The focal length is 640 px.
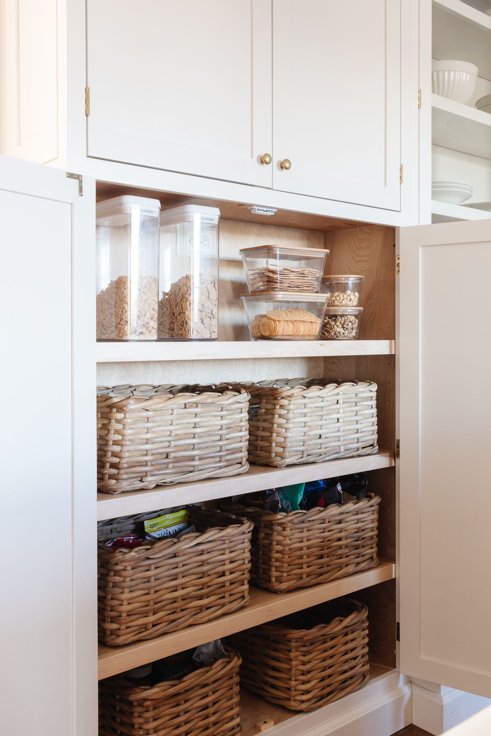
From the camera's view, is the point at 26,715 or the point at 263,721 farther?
the point at 263,721

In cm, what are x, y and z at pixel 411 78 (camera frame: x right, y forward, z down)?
(46, 177, -80)

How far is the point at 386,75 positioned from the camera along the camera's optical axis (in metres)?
1.70

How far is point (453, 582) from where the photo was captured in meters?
1.68

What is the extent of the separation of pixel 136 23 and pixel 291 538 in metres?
1.21

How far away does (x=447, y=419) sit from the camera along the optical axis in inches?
66.6

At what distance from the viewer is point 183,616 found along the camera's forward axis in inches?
53.5

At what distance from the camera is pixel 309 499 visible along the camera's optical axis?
70.9 inches

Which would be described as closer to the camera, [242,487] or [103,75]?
[103,75]

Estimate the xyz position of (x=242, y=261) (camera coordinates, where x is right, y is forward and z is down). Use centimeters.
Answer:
(-1, 179, -30)

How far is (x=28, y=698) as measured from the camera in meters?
1.04

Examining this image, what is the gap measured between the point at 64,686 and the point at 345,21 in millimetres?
1606

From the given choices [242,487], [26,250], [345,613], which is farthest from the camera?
[345,613]

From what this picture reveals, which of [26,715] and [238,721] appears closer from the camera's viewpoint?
[26,715]

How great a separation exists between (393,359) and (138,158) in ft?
3.25

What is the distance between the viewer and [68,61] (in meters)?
1.14

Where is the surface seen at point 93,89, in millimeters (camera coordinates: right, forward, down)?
(-279, 1171, -514)

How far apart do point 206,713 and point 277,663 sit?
0.29m

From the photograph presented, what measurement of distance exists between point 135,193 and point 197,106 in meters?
0.24

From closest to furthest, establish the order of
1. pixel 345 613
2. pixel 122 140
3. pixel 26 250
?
pixel 26 250 → pixel 122 140 → pixel 345 613

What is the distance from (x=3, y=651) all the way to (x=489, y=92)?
2116 millimetres

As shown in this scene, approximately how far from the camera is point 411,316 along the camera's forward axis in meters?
1.76

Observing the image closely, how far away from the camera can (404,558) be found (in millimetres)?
1793
